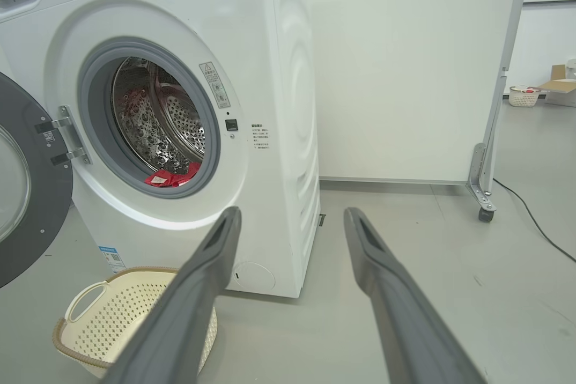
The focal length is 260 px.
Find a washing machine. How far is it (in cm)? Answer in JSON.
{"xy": [211, 127], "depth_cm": 48.3}
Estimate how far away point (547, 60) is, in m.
2.043
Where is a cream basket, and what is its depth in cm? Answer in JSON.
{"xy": [92, 336], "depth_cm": 54.4}
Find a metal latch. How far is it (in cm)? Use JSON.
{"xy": [66, 122], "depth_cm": 53.9}
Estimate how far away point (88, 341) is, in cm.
53.3
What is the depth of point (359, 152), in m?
0.980
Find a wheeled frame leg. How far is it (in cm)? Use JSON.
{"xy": [486, 214], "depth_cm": 83.2}
